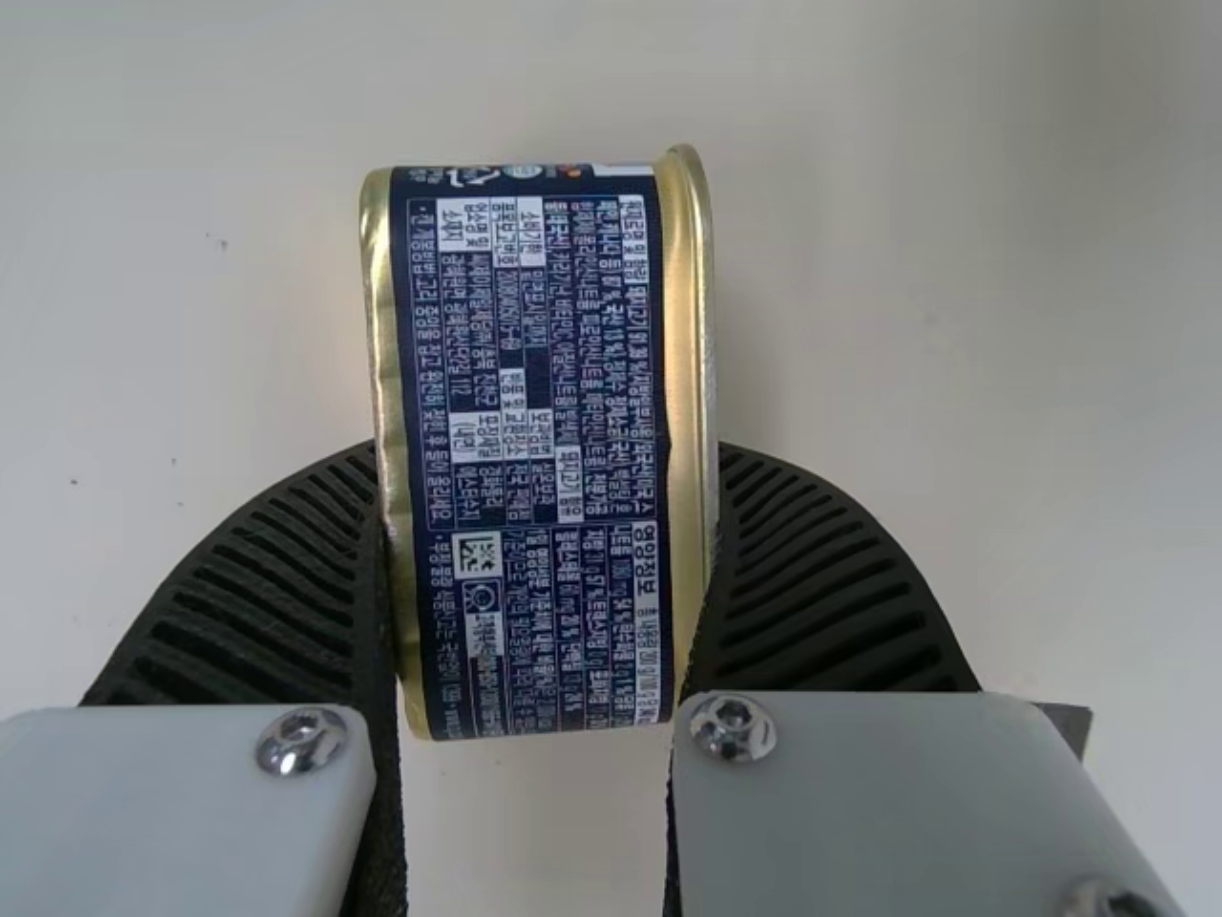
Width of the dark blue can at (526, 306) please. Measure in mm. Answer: About 45 millimeters.
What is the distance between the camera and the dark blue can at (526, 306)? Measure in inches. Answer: Close to 3.9 inches.
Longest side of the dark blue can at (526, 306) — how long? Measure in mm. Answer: That's around 78 millimeters.
